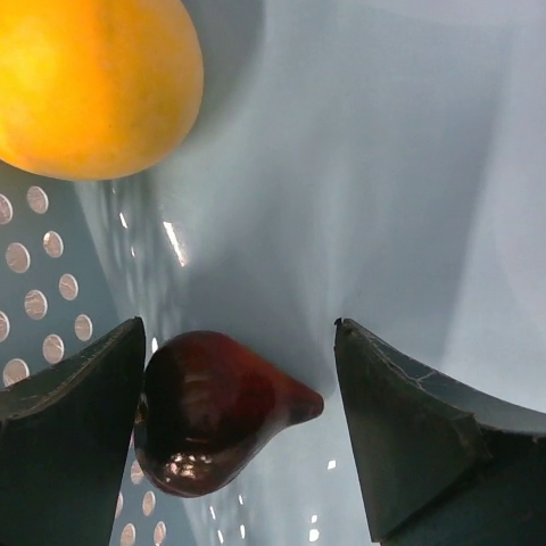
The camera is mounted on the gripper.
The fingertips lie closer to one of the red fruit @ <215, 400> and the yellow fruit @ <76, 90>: the red fruit.
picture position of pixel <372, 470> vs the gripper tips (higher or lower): Lower.
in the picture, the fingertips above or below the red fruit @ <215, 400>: Above.
